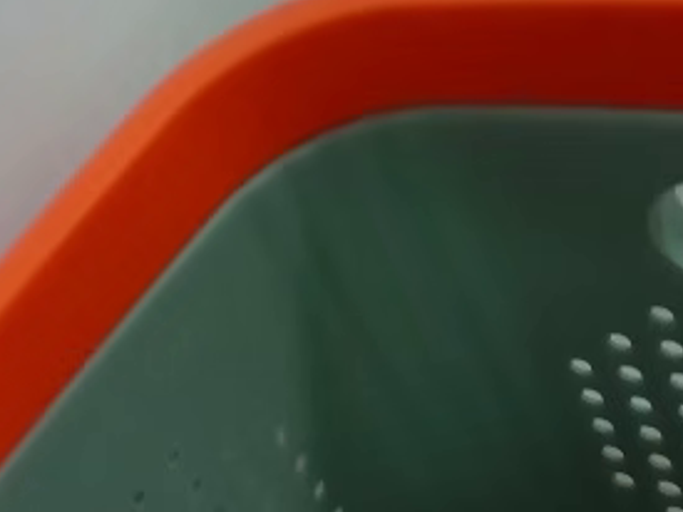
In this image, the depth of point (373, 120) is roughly 27.4 cm.
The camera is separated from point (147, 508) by 27.9 cm.
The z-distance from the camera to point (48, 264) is 24.7 cm.
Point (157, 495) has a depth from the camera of 28.0 cm.
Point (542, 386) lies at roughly 31.8 cm from the camera.
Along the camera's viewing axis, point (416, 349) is 30.9 cm out.
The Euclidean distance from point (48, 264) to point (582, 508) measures 15.5 cm.
